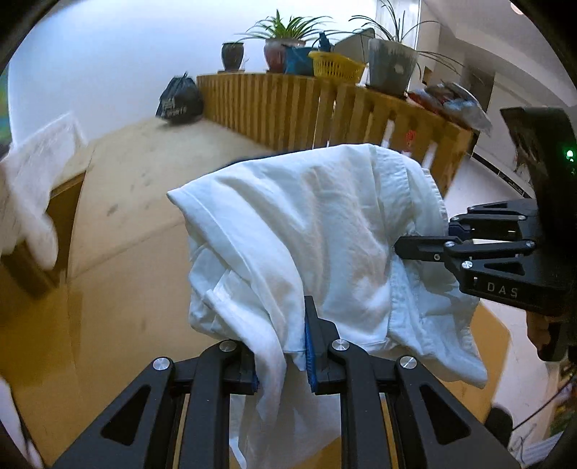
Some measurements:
How much more distant than pixel x=236, y=345 is the counter at x=144, y=173? No need to be exact. Answer None if you can't see it.
Answer:
20 inches
Is there a white garment in view?
Answer:
Yes
How far is pixel x=416, y=170 from where the picture was taken? No need to be exact.
Answer:
6 inches
Depth order question: does pixel x=445, y=88 come after pixel x=151, y=101 going away from the camera?
Answer:
No
Now determine: the yellow basket or pixel x=258, y=338, which is farther from the camera? Answer None if you can't see it.
Answer:
The yellow basket
Find a dark bag and give the pixel. Answer None if you can't see it.
Answer:
x=178, y=103
